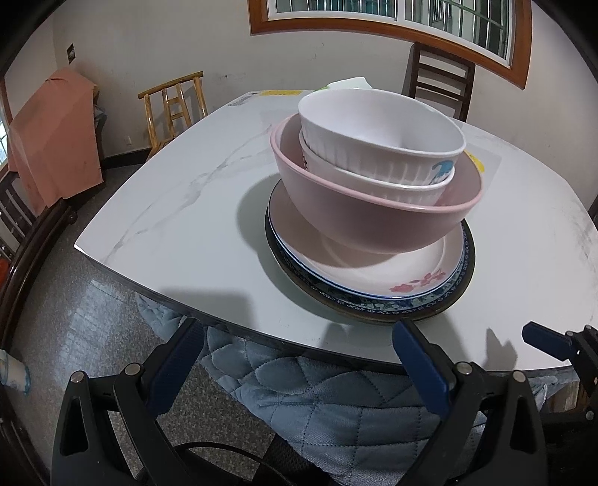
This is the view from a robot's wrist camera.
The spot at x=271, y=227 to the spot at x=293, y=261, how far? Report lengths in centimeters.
3.4 cm.

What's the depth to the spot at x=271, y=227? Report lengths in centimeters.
16.7 cm.

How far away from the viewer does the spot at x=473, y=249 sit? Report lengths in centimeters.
15.6 cm.

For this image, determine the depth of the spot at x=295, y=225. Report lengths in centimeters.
17.4 cm.

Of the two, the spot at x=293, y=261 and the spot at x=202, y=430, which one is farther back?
The spot at x=202, y=430.

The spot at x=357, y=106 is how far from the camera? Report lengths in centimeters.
14.7 cm.

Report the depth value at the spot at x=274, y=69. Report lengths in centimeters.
90.7 cm.

